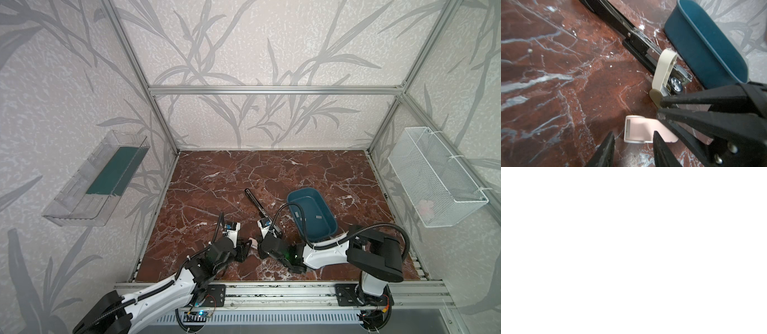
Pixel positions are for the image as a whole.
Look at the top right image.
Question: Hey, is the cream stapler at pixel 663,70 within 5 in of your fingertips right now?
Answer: Yes

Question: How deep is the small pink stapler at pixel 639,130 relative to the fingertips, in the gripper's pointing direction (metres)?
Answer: Approx. 0.01 m.

